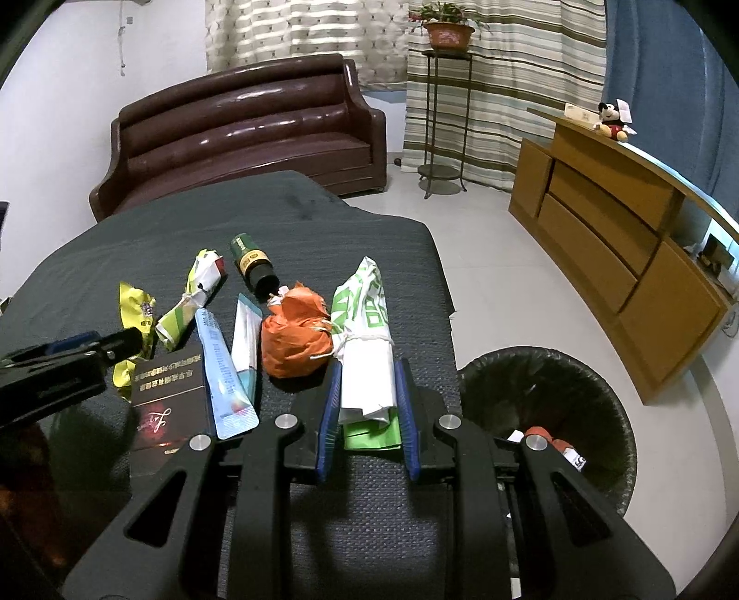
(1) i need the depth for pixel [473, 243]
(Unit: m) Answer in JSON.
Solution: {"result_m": 1.252}
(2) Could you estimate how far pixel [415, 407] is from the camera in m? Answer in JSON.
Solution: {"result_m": 0.084}
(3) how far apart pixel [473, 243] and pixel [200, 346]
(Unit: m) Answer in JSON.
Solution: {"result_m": 1.288}
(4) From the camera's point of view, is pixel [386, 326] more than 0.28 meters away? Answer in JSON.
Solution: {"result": false}
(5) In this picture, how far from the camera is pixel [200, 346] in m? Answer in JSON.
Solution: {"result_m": 0.133}
